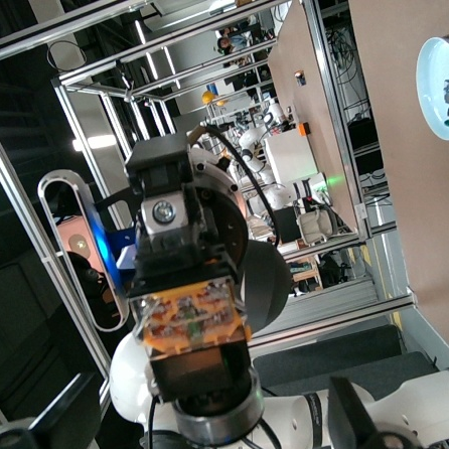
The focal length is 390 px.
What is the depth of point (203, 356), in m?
0.200
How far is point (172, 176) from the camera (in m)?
0.217
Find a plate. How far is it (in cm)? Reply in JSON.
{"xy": [443, 60], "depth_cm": 69.7}
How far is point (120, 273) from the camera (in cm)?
26.4
